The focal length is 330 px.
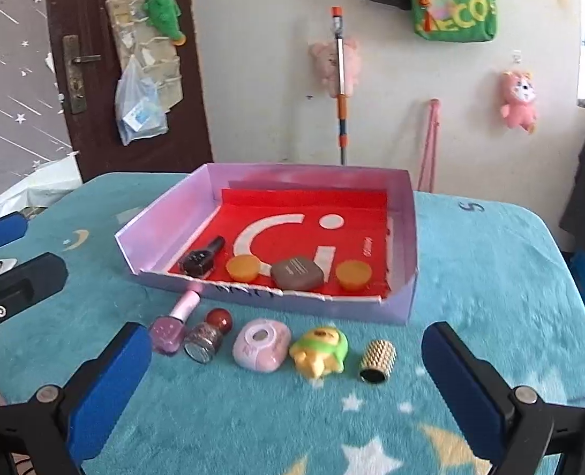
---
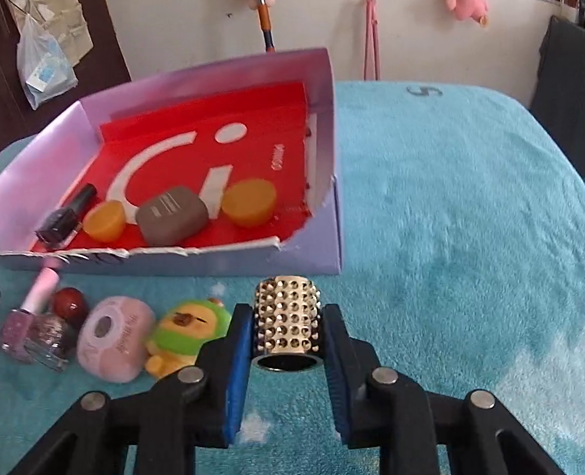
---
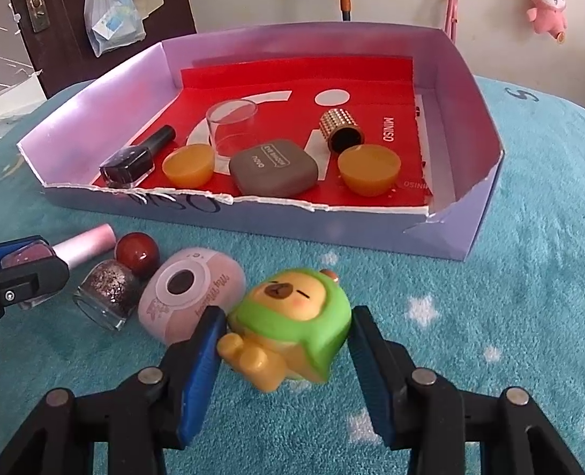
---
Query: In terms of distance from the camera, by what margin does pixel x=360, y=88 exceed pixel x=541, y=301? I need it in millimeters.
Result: 155 millimetres
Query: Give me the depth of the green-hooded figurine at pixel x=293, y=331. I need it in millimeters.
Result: 96 millimetres
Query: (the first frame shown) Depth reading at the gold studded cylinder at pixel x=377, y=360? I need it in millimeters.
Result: 233 millimetres
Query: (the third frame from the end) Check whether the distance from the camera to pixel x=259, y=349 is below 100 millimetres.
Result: Nope
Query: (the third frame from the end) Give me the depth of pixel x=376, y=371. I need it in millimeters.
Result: 236 millimetres
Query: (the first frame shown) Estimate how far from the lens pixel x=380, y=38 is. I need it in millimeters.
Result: 1087 millimetres
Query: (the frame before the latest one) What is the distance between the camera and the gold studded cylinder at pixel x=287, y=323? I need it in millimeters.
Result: 107 millimetres
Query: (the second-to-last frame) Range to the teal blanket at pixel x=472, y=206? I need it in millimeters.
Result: 204 millimetres
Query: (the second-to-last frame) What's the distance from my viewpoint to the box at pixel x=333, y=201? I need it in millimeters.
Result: 143 millimetres
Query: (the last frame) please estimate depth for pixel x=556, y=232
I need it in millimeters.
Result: 156 millimetres
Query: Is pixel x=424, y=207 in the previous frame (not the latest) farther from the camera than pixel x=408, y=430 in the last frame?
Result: Yep
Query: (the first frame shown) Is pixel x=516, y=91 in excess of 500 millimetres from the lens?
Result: Yep
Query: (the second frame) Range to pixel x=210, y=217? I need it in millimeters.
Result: 230 millimetres
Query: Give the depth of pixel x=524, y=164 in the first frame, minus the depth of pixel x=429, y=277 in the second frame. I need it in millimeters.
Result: 976 millimetres
